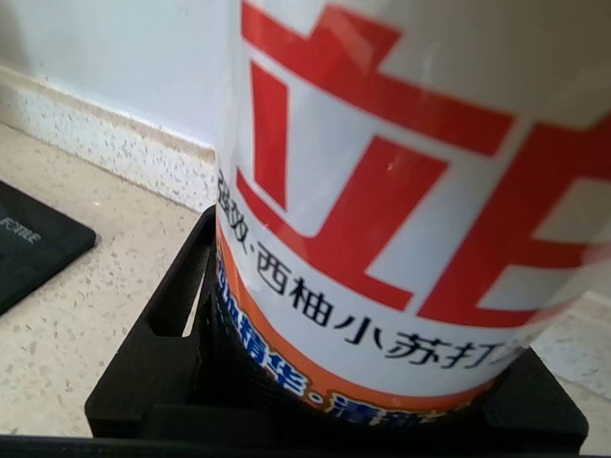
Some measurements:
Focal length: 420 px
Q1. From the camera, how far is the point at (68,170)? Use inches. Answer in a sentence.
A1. Seen from the camera, the point at (68,170) lies at a depth of 11 inches.

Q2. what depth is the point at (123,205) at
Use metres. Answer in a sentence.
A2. The point at (123,205) sits 0.26 metres from the camera.

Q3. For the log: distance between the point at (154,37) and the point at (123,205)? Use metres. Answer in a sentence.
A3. The real-world distance between the point at (154,37) and the point at (123,205) is approximately 0.10 metres.

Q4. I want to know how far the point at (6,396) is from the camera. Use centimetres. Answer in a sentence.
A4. From the viewpoint of this photo, the point at (6,396) is 16 centimetres away.

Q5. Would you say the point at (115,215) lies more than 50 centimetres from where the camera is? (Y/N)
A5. N

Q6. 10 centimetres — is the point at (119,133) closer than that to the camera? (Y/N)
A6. N

